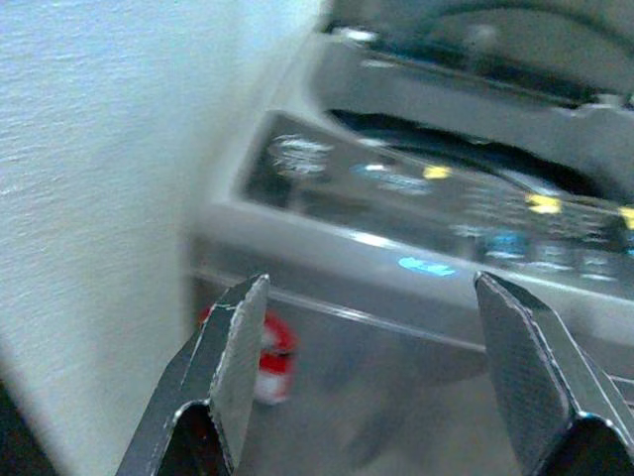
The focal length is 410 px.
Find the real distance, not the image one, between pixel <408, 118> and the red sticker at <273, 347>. 39.8 cm.
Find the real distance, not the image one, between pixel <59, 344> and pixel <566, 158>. 62.9 cm.
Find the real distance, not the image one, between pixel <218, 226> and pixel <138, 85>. 17.7 cm.
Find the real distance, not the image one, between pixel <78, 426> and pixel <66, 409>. 3.9 cm.
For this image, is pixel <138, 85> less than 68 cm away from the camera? Yep.
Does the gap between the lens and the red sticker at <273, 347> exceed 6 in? Yep.
